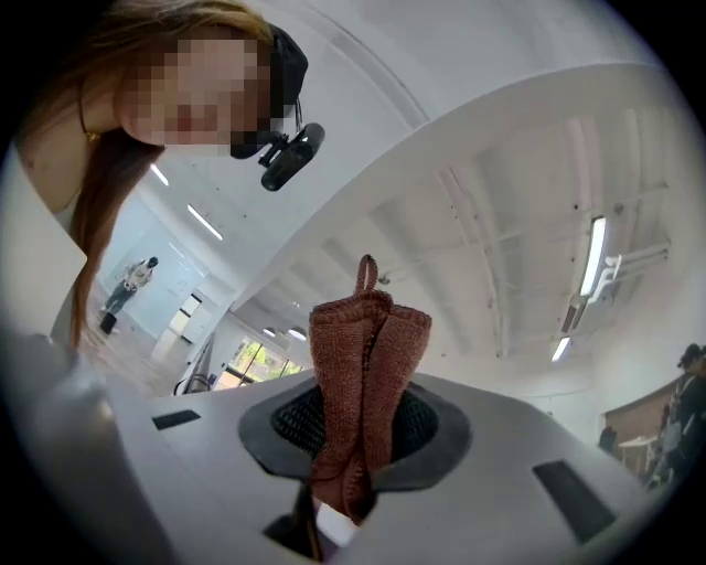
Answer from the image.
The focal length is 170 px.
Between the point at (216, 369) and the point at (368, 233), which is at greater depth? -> point at (216, 369)
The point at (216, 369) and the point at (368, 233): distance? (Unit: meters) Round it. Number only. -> 8.4
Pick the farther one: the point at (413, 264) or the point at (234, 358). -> point at (234, 358)
